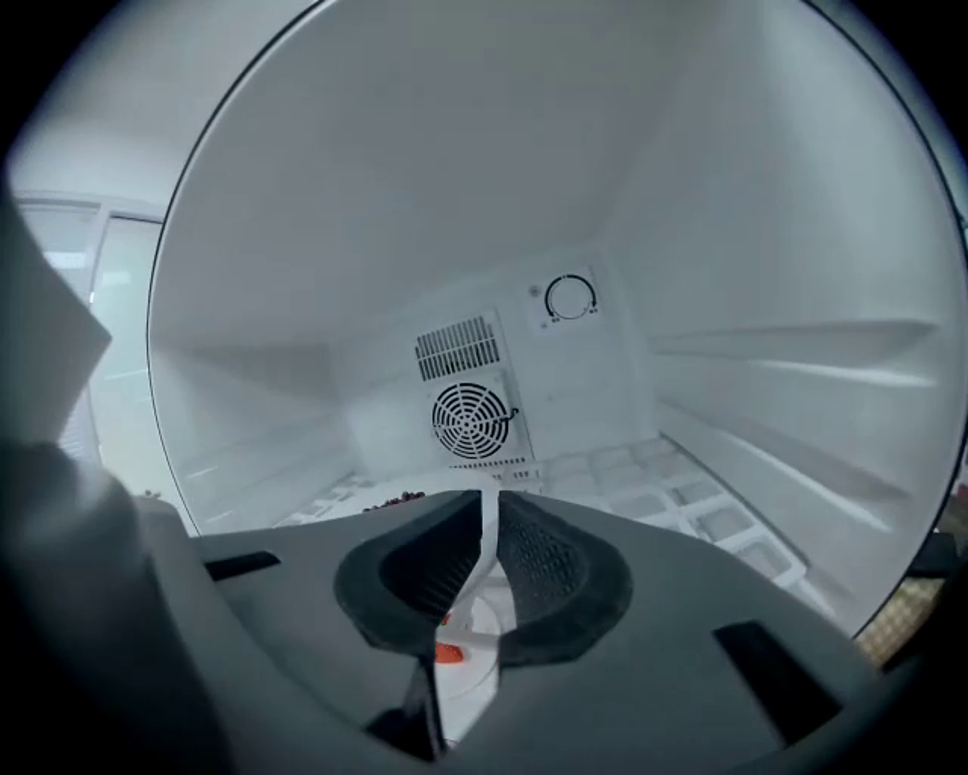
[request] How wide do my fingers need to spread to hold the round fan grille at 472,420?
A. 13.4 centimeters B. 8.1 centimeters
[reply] B
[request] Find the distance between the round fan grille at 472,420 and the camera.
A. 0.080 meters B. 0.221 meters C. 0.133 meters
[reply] B
